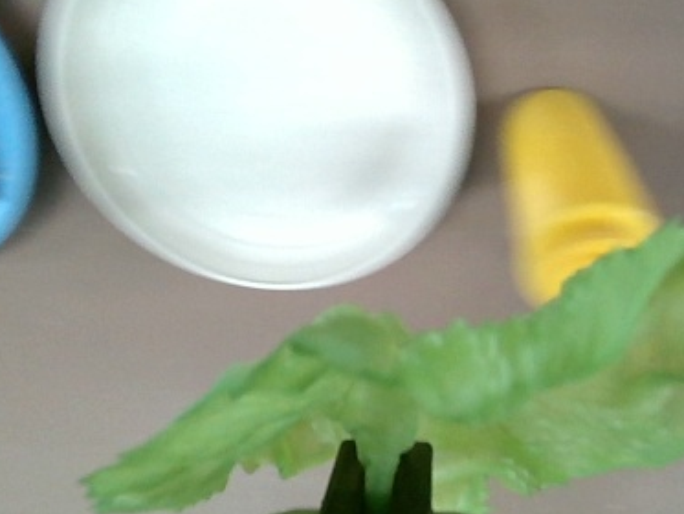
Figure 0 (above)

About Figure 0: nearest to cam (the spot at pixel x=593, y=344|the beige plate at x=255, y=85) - the spot at pixel x=593, y=344
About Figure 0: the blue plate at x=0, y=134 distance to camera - 14.8 inches
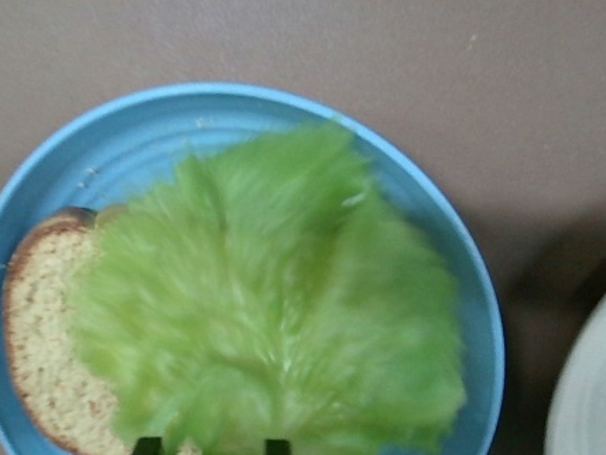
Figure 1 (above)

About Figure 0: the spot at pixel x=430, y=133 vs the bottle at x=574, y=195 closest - the bottle at x=574, y=195
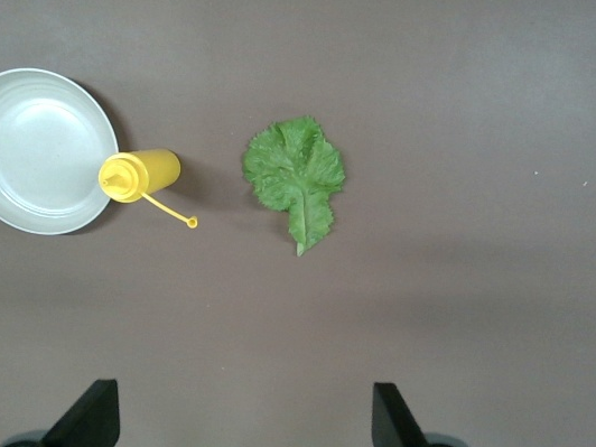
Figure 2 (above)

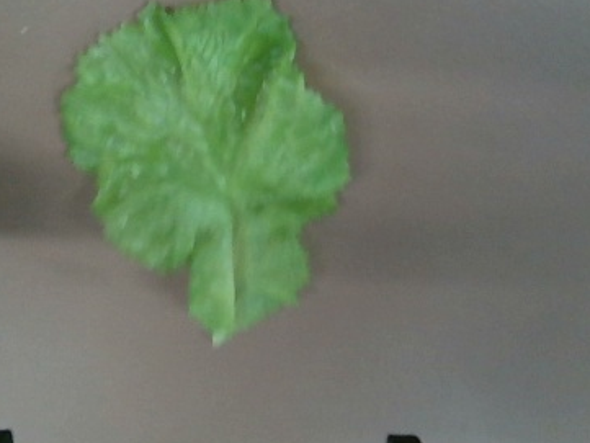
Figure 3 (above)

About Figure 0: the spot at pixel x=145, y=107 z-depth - 14.7 inches
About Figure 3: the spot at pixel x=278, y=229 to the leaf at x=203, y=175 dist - 1.7 inches
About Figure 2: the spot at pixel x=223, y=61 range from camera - 20.4 inches
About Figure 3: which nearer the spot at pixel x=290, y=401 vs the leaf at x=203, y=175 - the leaf at x=203, y=175
